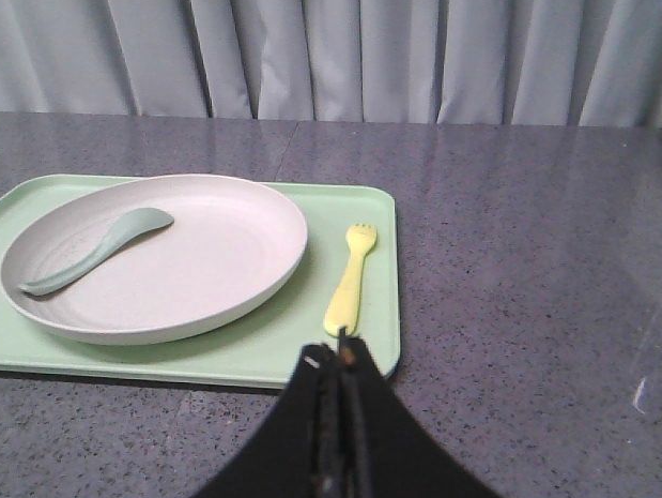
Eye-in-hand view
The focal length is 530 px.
Guess how far the spot at (581, 34) is from the lens. Measure in inches.
=> 26 in
How far is the spot at (283, 239) from the spot at (2, 425) in inches?
=> 9 in
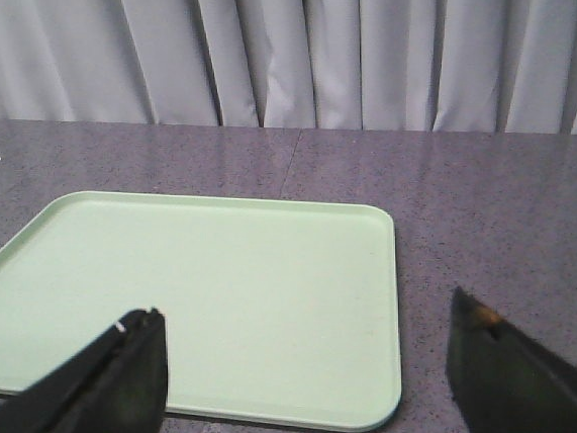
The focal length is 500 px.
Guess how far the spot at (517, 320) is from the lens. Measure in inches.
=> 16 in
How far is the spot at (322, 114) from the spot at (517, 320) in inches?
=> 18 in
